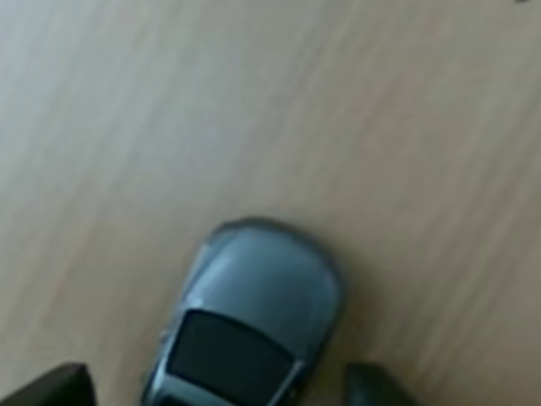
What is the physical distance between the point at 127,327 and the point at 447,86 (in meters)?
0.062

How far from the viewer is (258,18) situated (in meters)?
0.099

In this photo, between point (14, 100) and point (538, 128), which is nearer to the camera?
point (538, 128)

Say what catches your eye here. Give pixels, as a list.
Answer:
- toy car [243,343]

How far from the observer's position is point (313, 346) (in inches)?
3.54

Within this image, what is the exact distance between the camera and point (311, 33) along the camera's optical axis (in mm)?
97

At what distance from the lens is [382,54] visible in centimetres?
9.4

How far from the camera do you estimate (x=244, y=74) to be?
10.0 centimetres

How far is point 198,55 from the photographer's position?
0.101 m

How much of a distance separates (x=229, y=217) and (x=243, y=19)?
0.030 metres

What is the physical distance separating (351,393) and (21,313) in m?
0.058

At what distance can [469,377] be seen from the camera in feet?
0.307

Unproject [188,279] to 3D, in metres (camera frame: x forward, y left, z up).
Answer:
(0.097, 0.012, -0.011)

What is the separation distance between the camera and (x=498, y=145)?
0.090 meters

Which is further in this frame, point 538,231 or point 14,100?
point 14,100

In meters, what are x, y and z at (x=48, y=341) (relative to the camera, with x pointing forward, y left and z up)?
(0.111, 0.037, -0.023)

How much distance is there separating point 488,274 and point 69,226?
6.6cm
